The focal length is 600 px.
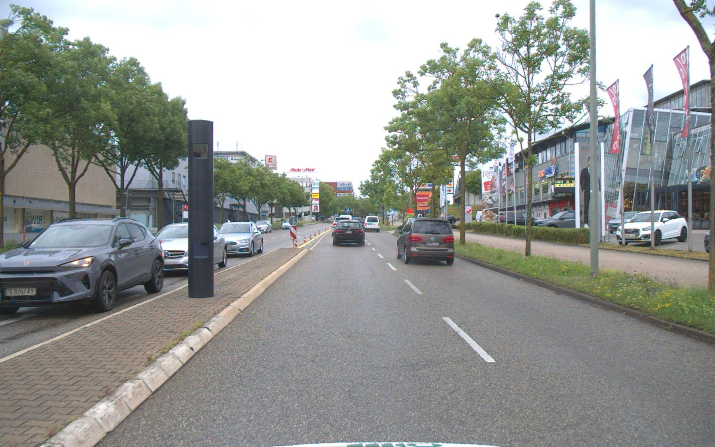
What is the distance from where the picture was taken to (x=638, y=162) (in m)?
53.4

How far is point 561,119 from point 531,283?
6.98 metres

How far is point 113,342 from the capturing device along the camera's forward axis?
678cm

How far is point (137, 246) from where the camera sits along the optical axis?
38.0ft

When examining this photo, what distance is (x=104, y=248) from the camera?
33.5 feet

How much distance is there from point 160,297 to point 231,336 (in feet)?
13.2

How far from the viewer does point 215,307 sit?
951cm

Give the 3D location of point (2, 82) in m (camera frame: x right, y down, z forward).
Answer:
(-15.44, -5.59, 25.70)

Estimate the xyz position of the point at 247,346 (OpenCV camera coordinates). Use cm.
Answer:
(-141, 147, 732)

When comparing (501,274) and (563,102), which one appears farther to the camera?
(563,102)

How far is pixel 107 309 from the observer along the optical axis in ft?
32.4

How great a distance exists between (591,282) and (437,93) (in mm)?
17260

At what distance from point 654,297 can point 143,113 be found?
99.2 ft

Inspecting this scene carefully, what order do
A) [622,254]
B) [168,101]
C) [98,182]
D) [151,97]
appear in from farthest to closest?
[98,182] > [168,101] > [151,97] > [622,254]

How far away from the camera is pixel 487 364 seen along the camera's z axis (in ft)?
21.5

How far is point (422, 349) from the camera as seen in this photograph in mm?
7253

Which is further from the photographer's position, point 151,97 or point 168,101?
point 168,101

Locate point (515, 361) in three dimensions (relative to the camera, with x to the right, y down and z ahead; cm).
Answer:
(171, 150, 672)

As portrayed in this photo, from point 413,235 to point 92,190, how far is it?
57345 millimetres

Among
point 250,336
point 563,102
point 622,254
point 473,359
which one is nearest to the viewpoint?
point 473,359

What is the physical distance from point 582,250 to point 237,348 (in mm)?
22057

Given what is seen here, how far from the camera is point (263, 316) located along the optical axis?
947cm
